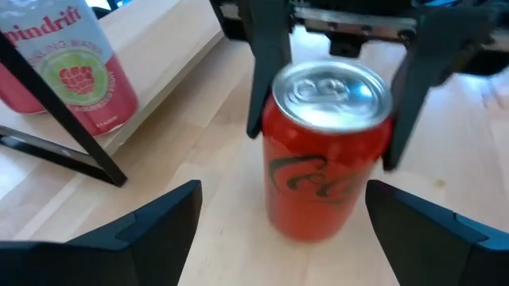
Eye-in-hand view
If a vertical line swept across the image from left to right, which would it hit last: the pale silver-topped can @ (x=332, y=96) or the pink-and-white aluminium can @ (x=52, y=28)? The pale silver-topped can.
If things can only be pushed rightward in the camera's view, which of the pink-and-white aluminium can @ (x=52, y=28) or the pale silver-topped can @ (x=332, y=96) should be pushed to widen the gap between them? The pale silver-topped can.
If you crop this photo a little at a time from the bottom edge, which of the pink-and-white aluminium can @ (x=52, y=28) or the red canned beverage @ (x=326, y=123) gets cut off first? The red canned beverage.
